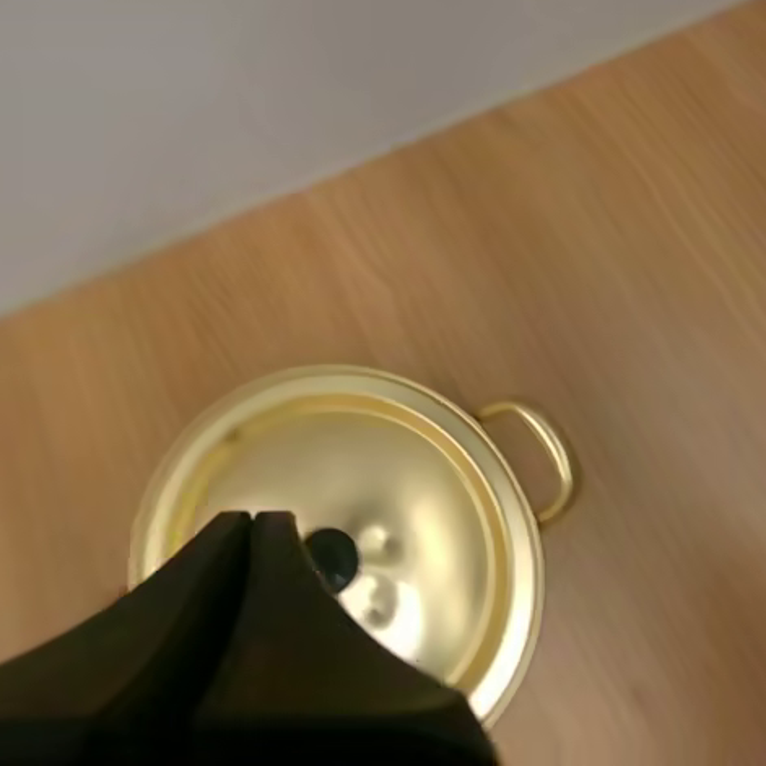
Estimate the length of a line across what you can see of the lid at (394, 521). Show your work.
Real size ≈ 16.6 cm
Opposite edges: (178, 439), (543, 578)
Size in the image = √((543 - 178)² + (578 - 439)²) = 391 px
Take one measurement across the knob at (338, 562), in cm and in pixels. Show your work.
Real size ≈ 2.3 cm
Opposite edges: (323, 528), (349, 586)
Size in the image = √((349 - 323)² + (586 - 528)²) = 64 px
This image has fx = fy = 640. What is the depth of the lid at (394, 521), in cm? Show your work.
Distance from the camera = focal length · real size / size in the image = 640 · 16.6 / 391 = 27.2 cm
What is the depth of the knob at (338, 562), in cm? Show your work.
Distance from the camera = focal length · real size / size in the image = 640 · 2.3 / 64 = 23.0 cm
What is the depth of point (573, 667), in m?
0.307
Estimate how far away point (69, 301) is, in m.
0.385
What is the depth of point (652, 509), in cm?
32.3
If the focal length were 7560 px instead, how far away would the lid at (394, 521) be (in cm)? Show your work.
Distance from the camera = focal length · real size / size in the image = 7560 · 16.6 / 391 = 321.0 cm
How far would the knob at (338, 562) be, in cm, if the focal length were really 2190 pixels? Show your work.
Distance from the camera = focal length · real size / size in the image = 2190 · 2.3 / 64 = 78.7 cm
